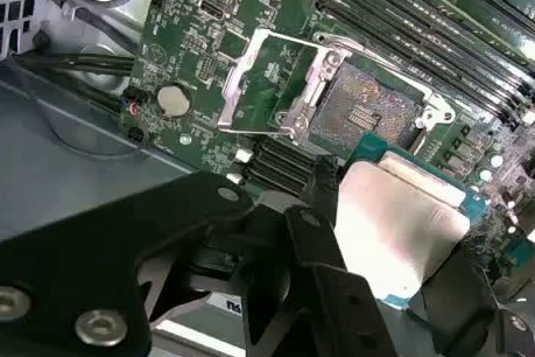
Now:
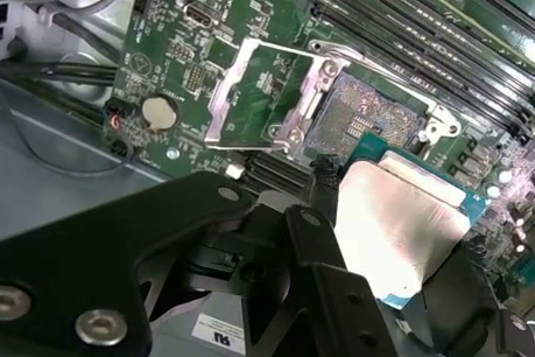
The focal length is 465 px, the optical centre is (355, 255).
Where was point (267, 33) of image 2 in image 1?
[274, 25]
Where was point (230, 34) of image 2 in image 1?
[240, 26]
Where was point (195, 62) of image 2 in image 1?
[207, 53]
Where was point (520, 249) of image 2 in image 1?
[511, 230]
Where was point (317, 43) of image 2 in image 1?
[321, 35]
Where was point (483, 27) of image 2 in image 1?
[474, 20]
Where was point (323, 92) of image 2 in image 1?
[326, 81]
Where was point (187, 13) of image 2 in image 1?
[201, 7]
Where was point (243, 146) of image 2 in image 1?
[252, 130]
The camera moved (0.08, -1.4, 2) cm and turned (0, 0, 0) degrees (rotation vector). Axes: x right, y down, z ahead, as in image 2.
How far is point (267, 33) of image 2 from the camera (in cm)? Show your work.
Match in image 1: (274, 25)
Lens distortion: small
Corrected for the turn = (274, 25) rotated by (0, 0, 0) degrees = (274, 25)
Shift in y = 25 − 33 = -8 px, too small to triangulate
Estimated depth ≈ 25.5 cm
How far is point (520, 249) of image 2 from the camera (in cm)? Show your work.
Match in image 1: (511, 230)
Lens distortion: small
Corrected for the turn = (511, 230) rotated by (0, 0, 0) degrees = (511, 230)
Shift in y = 230 − 249 = -19 px
Pixels from centre = 230 − 255 = -25 px
Depth = (focal length × move down − pixels from centre × move ahead) / shift = (465 × (-1.4) − (-25) × 2) / (-19) = (-651 − (-50)) / (-19) = -601 / (-19) = 31.6 cm
